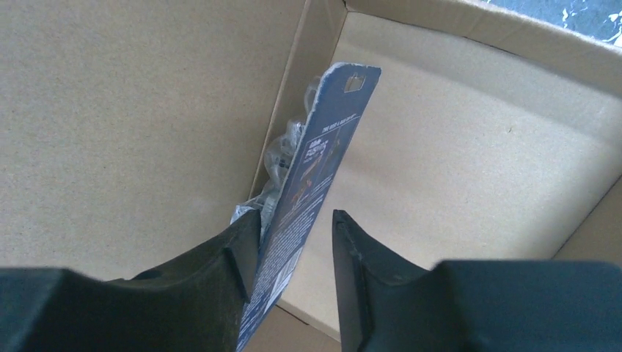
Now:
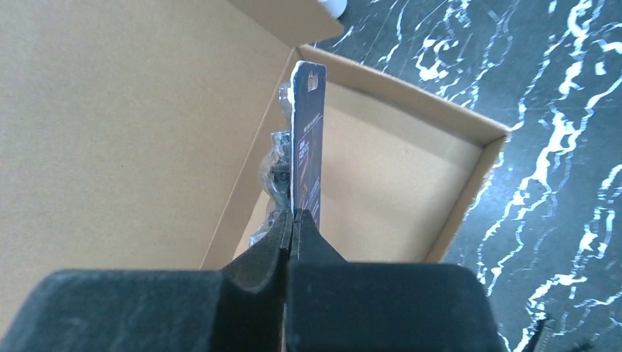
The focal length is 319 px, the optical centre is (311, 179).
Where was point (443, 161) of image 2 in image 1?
[579, 141]
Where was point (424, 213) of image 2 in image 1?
[532, 221]
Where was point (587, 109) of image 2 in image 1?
out of view
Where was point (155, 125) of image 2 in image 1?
[63, 194]
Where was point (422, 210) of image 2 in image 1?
[530, 217]
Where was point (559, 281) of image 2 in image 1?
out of view
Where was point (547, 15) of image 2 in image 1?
out of view
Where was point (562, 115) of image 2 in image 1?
out of view
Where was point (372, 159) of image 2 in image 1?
[454, 141]
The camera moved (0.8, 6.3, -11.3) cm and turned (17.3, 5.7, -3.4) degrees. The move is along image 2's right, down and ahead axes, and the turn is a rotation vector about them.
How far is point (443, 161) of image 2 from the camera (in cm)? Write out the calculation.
Match in image 1: (579, 141)
Lens distortion: small
Without the rotation = (579, 141) rotated by (-17.3, -5.7, 3.4) degrees = (532, 252)
Shift in y = 252 − 161 = 91 px
Pixels from centre = 252 − 179 = 73 px
Depth = (focal length × move down − pixels from centre × move ahead) / shift = (319 × 6.3 − 73 × (-11.3)) / 91 = (2009.7 − (-824.9)) / 91 = 2834.6 / 91 = 31.1 cm
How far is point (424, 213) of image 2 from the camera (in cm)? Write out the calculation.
Match in image 1: (532, 221)
Lens distortion: small
Without the rotation = (532, 221) rotated by (-17.3, -5.7, 3.4) degrees = (500, 333)
Shift in y = 333 − 213 = 120 px
Pixels from centre = 333 − 179 = 154 px
Depth = (focal length × move down − pixels from centre × move ahead) / shift = (319 × 6.3 − 154 × (-11.3)) / 120 = (2009.7 − (-1740.2)) / 120 = 3749.9 / 120 = 31.2 cm
